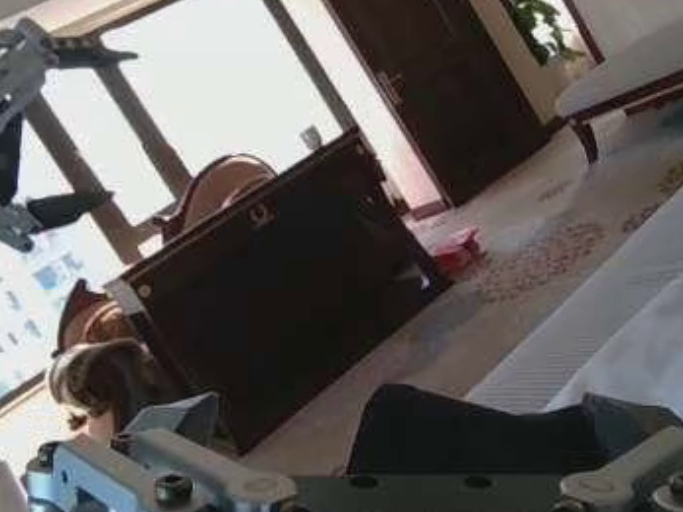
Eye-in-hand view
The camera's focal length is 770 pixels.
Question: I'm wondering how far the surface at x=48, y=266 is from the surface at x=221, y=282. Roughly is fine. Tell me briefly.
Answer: They're about 1.7 m apart.

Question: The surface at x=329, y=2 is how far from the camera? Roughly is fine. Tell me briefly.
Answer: About 4.7 m from the camera.

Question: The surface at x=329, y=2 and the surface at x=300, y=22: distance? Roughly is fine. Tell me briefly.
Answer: Around 0.4 m.

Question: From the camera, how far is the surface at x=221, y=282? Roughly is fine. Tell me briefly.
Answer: About 3.1 m.

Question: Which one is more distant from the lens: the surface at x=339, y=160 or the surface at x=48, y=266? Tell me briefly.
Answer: It's the surface at x=48, y=266.

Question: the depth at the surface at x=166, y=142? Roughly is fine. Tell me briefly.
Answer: Roughly 4.8 m.

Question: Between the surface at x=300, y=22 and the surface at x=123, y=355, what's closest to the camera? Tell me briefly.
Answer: The closer one is the surface at x=123, y=355.

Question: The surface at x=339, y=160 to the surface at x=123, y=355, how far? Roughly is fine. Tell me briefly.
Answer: It's about 1.3 m.

